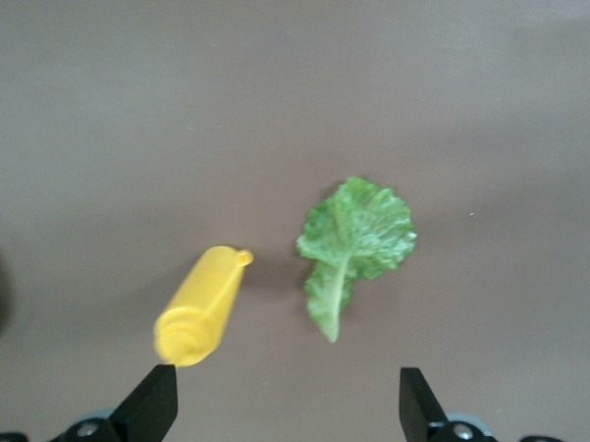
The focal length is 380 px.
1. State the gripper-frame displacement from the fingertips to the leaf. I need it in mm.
right 56 / up 35 / forward 233
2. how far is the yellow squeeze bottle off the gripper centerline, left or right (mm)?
left 79
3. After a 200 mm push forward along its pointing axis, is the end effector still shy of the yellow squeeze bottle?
no
